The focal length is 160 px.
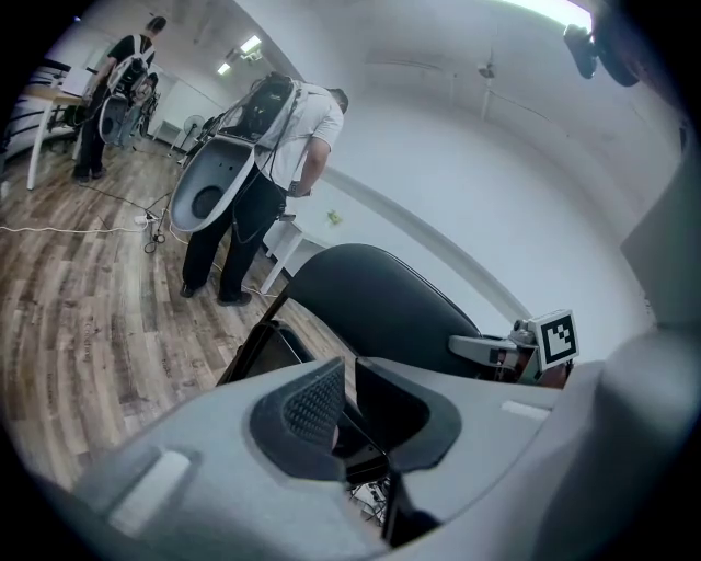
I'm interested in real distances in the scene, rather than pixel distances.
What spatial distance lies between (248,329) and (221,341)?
0.239 meters

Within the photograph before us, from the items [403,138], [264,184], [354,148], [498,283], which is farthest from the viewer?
[354,148]

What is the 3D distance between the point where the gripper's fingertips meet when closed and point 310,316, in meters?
1.780

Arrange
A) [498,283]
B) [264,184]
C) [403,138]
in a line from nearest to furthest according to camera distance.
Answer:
1. [264,184]
2. [498,283]
3. [403,138]

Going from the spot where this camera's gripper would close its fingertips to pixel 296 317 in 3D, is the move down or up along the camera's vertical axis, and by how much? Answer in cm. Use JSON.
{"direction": "down", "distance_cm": 33.8}

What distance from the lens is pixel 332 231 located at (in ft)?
6.252

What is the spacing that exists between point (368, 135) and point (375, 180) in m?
0.710

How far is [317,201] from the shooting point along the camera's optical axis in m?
2.010

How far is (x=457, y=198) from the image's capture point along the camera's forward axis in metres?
1.315

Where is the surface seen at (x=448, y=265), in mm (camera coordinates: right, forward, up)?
(936, 1432, 124)

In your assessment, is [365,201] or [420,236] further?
[365,201]

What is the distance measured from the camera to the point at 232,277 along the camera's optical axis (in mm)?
1044

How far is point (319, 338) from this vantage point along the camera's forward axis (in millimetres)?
1578

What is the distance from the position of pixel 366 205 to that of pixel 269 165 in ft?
3.971

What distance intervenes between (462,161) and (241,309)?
8.126 ft

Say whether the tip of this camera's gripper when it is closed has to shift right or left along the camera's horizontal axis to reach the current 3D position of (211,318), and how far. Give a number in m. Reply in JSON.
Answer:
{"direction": "left", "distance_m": 0.938}

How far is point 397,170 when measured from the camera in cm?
153.0

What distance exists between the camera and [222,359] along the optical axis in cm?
75.8

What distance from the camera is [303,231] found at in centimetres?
137.5

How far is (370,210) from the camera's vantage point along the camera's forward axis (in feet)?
5.716

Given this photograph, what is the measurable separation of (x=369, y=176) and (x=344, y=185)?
372 millimetres

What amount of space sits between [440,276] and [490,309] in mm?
577

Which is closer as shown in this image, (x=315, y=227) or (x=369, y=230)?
(x=369, y=230)

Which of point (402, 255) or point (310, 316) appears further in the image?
point (310, 316)

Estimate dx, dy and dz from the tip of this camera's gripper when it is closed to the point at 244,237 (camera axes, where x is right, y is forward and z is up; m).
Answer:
(-0.659, 0.803, 0.312)

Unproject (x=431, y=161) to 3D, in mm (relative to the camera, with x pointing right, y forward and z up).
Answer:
(839, 1400, 1213)

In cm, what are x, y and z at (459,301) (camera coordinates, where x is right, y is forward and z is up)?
(102.5, 137.6, -21.6)
